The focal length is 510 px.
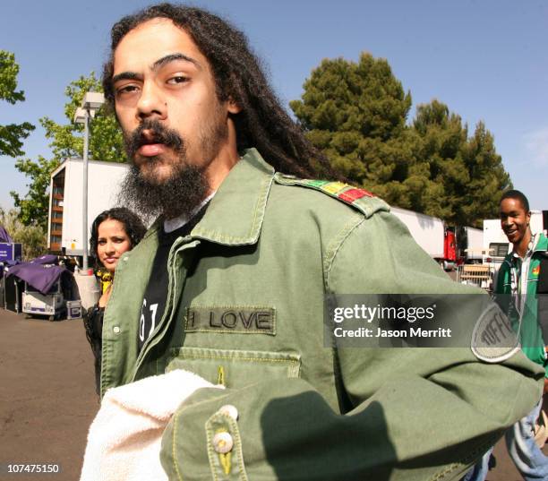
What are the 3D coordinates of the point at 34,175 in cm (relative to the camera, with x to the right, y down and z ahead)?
(-1434, -391, 3027)

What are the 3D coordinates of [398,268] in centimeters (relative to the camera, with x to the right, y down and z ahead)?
(28, 6, 113)

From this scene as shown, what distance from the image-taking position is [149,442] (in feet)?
3.67

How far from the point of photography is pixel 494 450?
4.63 m

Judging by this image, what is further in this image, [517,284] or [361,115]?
[361,115]

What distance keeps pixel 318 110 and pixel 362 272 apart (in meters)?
30.7

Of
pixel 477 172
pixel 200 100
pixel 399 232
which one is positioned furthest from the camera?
pixel 477 172

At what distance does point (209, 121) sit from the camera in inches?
68.0

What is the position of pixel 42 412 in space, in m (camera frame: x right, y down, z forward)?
(-2.44, 1.81, 5.34)

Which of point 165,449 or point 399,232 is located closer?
point 165,449

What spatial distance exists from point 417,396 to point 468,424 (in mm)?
101

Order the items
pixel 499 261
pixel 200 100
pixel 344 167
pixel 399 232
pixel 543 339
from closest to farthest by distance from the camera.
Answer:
pixel 399 232 < pixel 200 100 < pixel 543 339 < pixel 499 261 < pixel 344 167

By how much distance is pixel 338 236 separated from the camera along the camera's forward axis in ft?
3.91

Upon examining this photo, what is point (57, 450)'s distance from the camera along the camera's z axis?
4.33 metres

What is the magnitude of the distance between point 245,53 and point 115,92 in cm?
53

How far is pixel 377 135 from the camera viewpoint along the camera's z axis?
3050 cm

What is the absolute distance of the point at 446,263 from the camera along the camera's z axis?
107ft

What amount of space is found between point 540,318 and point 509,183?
4550cm

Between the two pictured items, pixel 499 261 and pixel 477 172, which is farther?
pixel 477 172

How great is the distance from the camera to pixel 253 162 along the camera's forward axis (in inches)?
63.7

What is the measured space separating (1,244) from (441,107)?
3384 centimetres

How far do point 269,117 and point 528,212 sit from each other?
382 centimetres

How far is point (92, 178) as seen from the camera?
15.9m
